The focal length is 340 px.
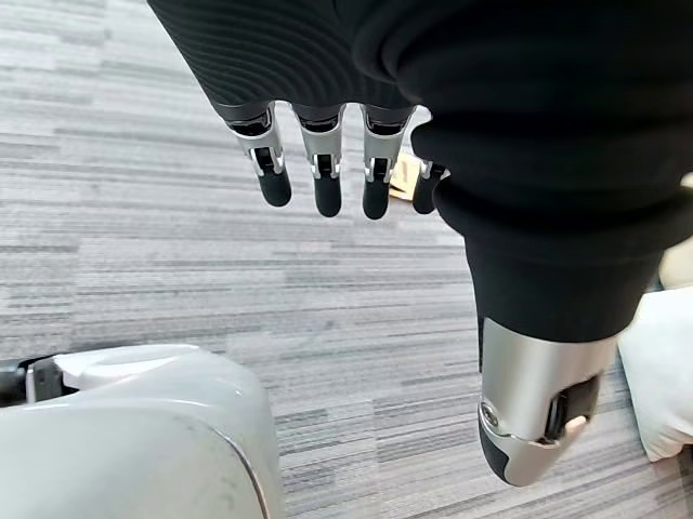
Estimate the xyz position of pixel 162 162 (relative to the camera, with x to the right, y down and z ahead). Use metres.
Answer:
(-0.343, -0.207, 0.606)

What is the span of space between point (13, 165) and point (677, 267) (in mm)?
1410

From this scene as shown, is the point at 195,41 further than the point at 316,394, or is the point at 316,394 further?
the point at 316,394

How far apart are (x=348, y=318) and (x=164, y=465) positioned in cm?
52.9

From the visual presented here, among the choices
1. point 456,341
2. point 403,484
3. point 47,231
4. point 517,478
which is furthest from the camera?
point 456,341

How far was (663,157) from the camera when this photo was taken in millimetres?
39

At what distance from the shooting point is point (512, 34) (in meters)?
0.04

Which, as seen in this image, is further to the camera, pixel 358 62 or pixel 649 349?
pixel 649 349

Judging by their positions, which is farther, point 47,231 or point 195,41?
point 47,231

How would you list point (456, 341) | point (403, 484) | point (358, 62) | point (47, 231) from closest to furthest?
point (358, 62)
point (47, 231)
point (403, 484)
point (456, 341)

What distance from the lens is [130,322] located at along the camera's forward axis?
1.733ft

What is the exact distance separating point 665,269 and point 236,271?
1.06 m

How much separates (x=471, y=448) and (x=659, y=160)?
75.3 centimetres

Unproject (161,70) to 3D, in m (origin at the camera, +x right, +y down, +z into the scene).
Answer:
(-0.372, -0.401, 0.652)

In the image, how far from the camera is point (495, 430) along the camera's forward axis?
0.233ft

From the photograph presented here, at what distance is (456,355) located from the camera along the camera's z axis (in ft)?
2.34

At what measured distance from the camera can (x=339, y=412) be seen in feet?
1.98

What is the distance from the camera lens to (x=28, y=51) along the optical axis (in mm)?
578

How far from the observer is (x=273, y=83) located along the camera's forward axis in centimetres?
8.9

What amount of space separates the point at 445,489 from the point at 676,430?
1.767 ft

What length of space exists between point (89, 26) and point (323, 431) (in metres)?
0.86

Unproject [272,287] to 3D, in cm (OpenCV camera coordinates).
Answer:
(-15.0, 1.6, 61.5)

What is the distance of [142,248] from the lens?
1.834 feet
